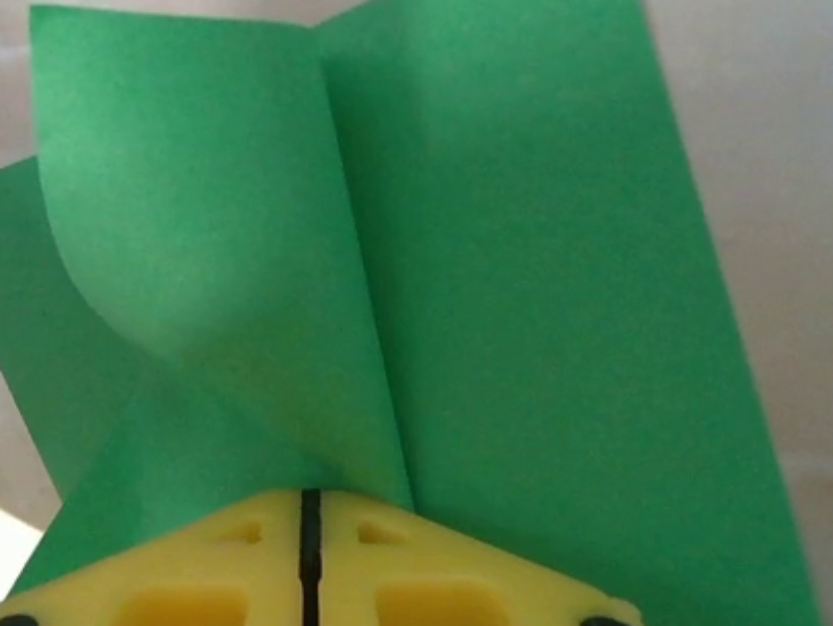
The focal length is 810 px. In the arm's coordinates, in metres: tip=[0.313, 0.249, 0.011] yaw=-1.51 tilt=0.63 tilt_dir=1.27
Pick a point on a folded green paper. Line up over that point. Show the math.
Folded green paper: pixel (536, 239)
Going straight down, the gripper lands at: (322, 525)
Offset right in the image ≈ 0.023 m
Offset up in the image ≈ 0.039 m
Image right, in the arm's axes = (cos(yaw), sin(yaw)) = (cos(-1.51), sin(-1.51)) = (0.061, -0.998)
Image up, in the arm's axes = (-sin(yaw), cos(yaw)) = (0.998, 0.061)
Move = offset right · image right + offset up · image up = 0.023 · (0.061, -0.998) + 0.039 · (0.998, 0.061) = (0.040, -0.021) m
Goal = tip + move = (0.313, 0.249) + (0.040, -0.021) = (0.353, 0.228) m
Length of the move = √(0.040² + (-0.021)²) = 0.045 m
Lined up to begin with (within 0.02 m)? 0.045 ≥ 0.02, so no
